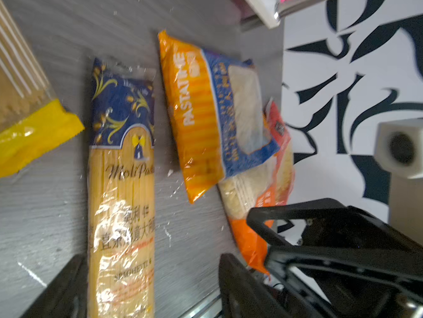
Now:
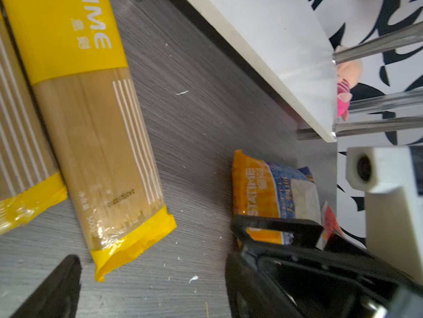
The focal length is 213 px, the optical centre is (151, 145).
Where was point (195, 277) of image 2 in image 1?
hidden
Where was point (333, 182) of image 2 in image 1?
[279, 79]
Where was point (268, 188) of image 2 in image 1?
[201, 75]
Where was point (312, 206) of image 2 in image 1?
[252, 94]
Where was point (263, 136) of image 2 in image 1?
[199, 23]
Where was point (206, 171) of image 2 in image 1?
[125, 63]
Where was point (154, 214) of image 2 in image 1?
[35, 111]
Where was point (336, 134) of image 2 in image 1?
[278, 15]
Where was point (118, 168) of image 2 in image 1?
out of view
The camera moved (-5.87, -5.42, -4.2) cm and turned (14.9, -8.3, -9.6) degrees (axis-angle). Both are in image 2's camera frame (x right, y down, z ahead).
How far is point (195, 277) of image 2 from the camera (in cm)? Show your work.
In image 1: hidden, so can't triangulate
Estimated depth ~ 25.8 cm
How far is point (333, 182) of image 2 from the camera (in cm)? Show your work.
In image 1: (279, 79)
Lens distortion: small, but non-square pixels can throw off triangulation
Estimated depth ~ 63.2 cm
